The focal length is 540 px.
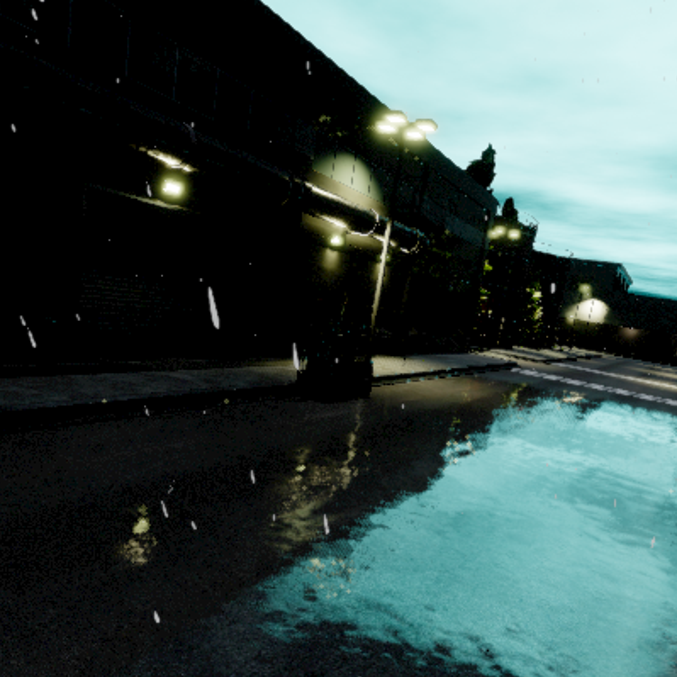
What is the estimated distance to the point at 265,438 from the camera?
10.9m

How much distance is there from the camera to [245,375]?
53.1ft

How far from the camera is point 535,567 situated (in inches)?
265

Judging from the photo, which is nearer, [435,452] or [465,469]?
[465,469]

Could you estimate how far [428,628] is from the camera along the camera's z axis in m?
5.06

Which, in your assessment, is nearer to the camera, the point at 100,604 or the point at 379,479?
the point at 100,604

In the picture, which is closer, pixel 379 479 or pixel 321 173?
pixel 379 479

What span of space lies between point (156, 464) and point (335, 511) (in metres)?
3.01

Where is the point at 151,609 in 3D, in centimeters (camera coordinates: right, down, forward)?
(-171, 251, 482)

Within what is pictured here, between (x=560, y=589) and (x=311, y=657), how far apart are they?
3.48 meters

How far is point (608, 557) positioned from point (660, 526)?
2403 millimetres

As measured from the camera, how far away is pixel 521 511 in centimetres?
877

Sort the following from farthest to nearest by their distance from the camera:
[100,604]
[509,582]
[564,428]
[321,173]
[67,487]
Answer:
[321,173]
[564,428]
[67,487]
[509,582]
[100,604]

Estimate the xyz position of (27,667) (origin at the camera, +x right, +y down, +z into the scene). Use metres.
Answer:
(-2.33, 2.48, 3.94)

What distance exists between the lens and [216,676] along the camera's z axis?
4.07m

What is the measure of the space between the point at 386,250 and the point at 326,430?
1243 centimetres

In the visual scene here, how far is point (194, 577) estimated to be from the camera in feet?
17.9

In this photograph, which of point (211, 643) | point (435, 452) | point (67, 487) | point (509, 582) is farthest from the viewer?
point (435, 452)

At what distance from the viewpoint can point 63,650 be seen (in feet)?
13.7

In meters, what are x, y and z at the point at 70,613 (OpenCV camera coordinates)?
(-2.34, 2.42, 4.64)

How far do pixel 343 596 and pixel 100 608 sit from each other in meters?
2.32

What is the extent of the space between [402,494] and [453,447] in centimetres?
404

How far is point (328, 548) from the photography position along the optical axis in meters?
6.49
